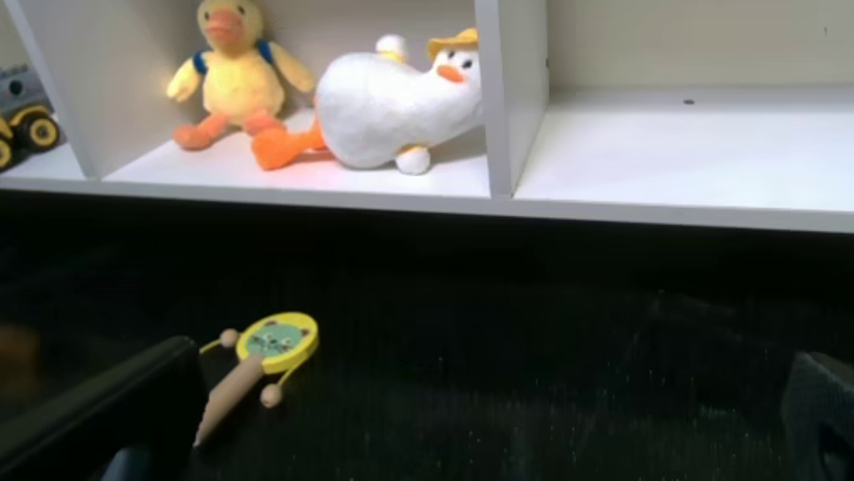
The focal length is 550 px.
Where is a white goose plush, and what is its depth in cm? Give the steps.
Pixel: (396, 109)
Edge pixels: (363, 54), (370, 166)
Apparent span = √((370 - 363)² + (166 - 54)²) = 112 px
Real span ≈ 7.4 cm
Depth = focal length × real span / apparent span = 550 × 7.4 / 112 = 36.3 cm
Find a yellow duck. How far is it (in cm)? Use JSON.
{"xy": [236, 67], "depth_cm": 44.8}
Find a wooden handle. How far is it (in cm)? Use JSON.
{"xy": [246, 372], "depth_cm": 31.6}
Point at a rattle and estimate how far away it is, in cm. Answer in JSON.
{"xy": [277, 341], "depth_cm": 34.1}
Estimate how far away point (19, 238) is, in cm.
52.1
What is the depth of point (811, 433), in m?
0.073
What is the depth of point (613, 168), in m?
0.341
